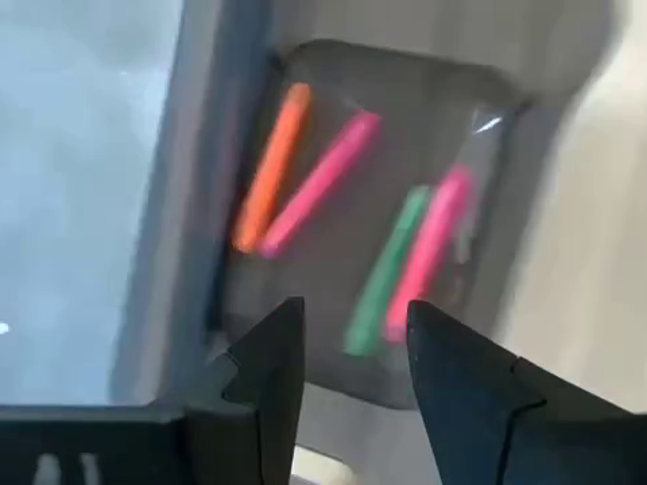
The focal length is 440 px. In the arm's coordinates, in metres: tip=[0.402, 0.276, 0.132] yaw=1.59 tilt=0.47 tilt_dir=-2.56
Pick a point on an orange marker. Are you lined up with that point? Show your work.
Orange marker: pixel (256, 213)
Where the gripper would land: (403, 295)
Gap right in the picture ~ -0.069 m
Gap up in the picture ~ 0.040 m
Picture right, in the arm's axes = (cos(yaw), sin(yaw)) = (cos(1.59), sin(1.59)) = (-0.019, 1.000)
Picture up, in the arm's axes = (-sin(yaw), cos(yaw)) = (-1.000, -0.019)
Move = gap right * picture right + gap up * picture up = -0.069 * (-0.019, 1.000) + 0.040 * (-1.000, -0.019) = (-0.039, -0.070) m
New position = tip + move = (0.402, 0.276) + (-0.039, -0.070) = (0.363, 0.206) m
Length of the move = sqrt((-0.039)**2 + (-0.070)**2) = 0.080 m
Lined up (within 0.02 m)? 0.080 >= 0.02, so no
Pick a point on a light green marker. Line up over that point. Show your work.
Light green marker: pixel (367, 322)
Where the gripper would land: (403, 295)
Gap right in the picture ~ -0.017 m
Gap up in the picture ~ -0.014 m
Picture right, in the arm's axes = (cos(yaw), sin(yaw)) = (cos(1.59), sin(1.59)) = (-0.019, 1.000)
Picture up, in the arm's axes = (-sin(yaw), cos(yaw)) = (-1.000, -0.019)
Move = gap right * picture right + gap up * picture up = -0.017 * (-0.019, 1.000) + (-0.014) * (-1.000, -0.019) = (0.014, -0.017) m
New position = tip + move = (0.402, 0.276) + (0.014, -0.017) = (0.416, 0.259) m
Length of the move = sqrt(0.014**2 + (-0.017)**2) = 0.022 m
Lined up before moving (within 0.02 m)? 0.022 >= 0.02, so no
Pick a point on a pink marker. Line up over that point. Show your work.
Pink marker: pixel (352, 140)
Where the gripper would land: (403, 295)
Gap right in the picture ~ -0.023 m
Gap up in the picture ~ 0.075 m
Picture right, in the arm's axes = (cos(yaw), sin(yaw)) = (cos(1.59), sin(1.59)) = (-0.019, 1.000)
Picture up, in the arm's axes = (-sin(yaw), cos(yaw)) = (-1.000, -0.019)
Move = gap right * picture right + gap up * picture up = -0.023 * (-0.019, 1.000) + 0.075 * (-1.000, -0.019) = (-0.075, -0.024) m
New position = tip + move = (0.402, 0.276) + (-0.075, -0.024) = (0.327, 0.252) m
Length of the move = sqrt((-0.075)**2 + (-0.024)**2) = 0.079 m
Lined up before moving (within 0.02 m)? 0.079 >= 0.02, so no
